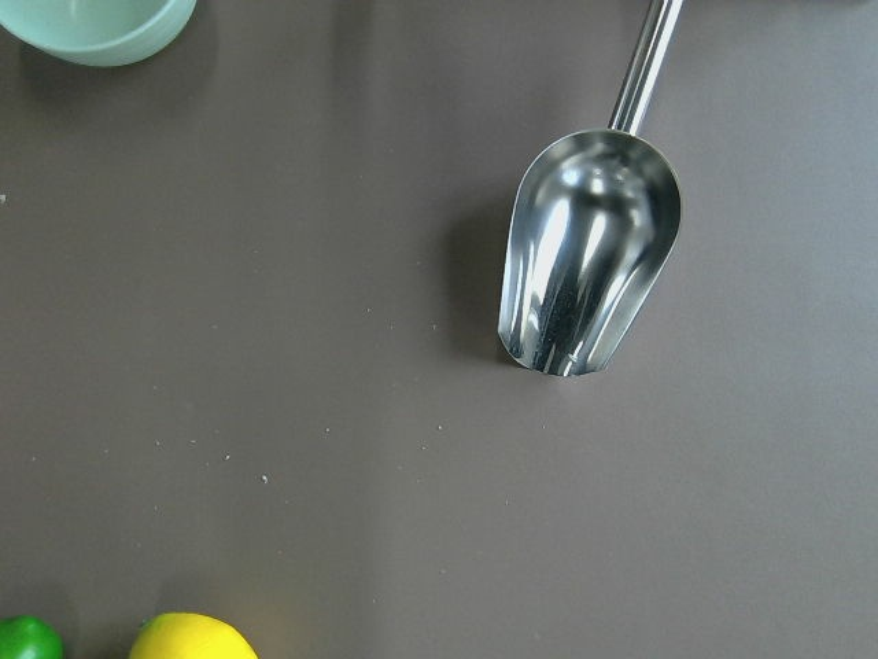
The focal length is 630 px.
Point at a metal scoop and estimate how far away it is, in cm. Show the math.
Position in the image: (596, 216)
Opposite edges: (526, 173), (679, 197)
Span in the image = sqrt((679 - 526)^2 + (197 - 173)^2) = 155 px
Actual span ≈ 8.8 cm
Distance from the camera = focal length * actual span / span in the image = 630 * 8.8 / 155 = 35.8 cm
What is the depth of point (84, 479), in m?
0.396
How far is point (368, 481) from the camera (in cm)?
39.2
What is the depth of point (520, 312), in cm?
38.3
